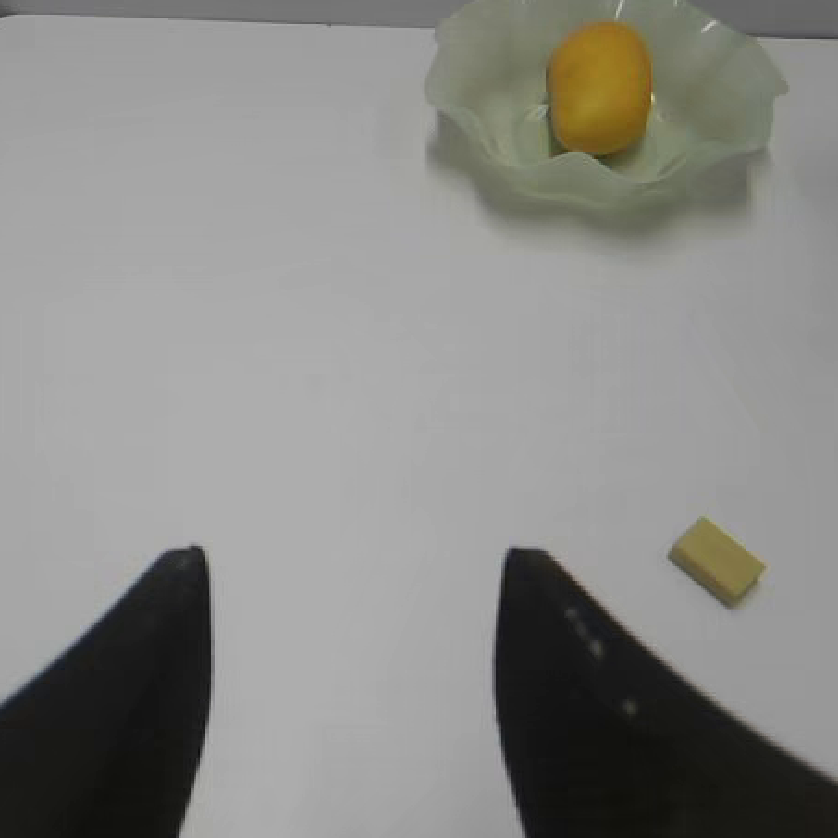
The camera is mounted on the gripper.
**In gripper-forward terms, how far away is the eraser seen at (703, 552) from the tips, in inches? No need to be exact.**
9 in.

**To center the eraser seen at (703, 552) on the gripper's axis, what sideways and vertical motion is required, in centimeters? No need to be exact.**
Right: 15 cm, down: 13 cm.

